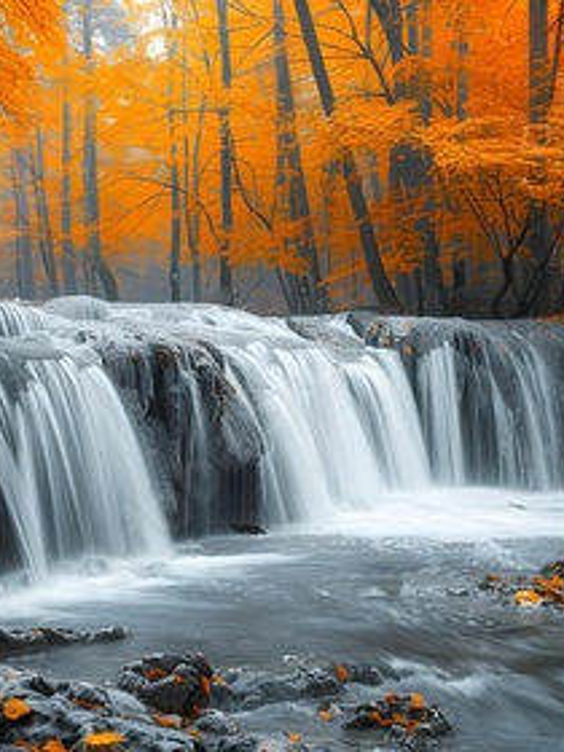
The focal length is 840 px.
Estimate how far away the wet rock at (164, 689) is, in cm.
295.1
